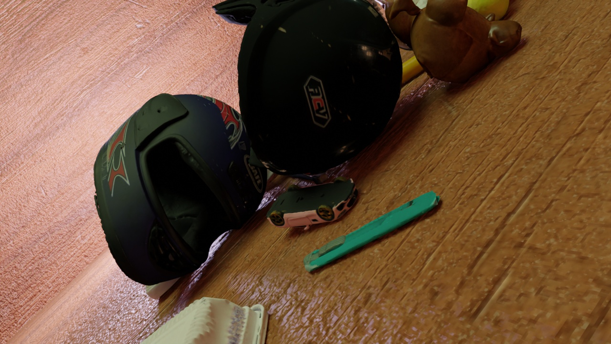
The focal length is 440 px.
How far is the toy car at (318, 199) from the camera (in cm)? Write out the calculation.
Edge pixels: (267, 213), (357, 197)
Real size ≈ 10.5 cm
Apparent size = √((357 − 267)² + (213 − 197)²) = 91 px
Depth = focal length × real size / apparent size = 440 × 10.5 / 91 = 50.8 cm
